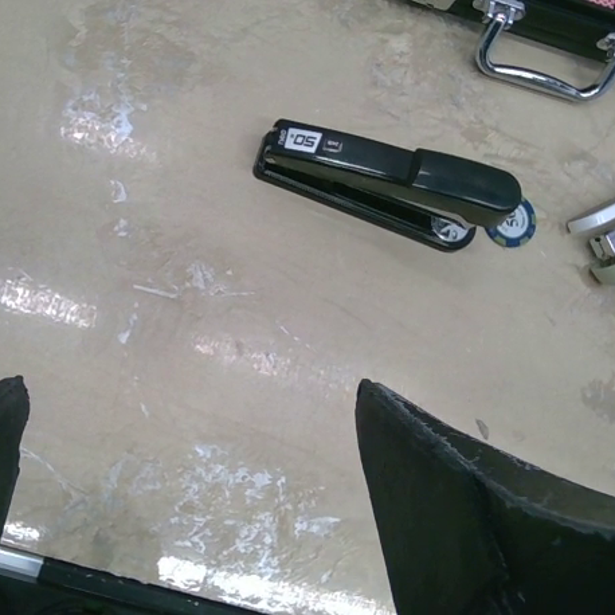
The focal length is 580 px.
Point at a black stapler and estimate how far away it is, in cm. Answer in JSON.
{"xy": [424, 192], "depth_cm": 32.1}
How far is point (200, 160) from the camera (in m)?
0.36
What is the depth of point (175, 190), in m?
0.36
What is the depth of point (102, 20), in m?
0.36
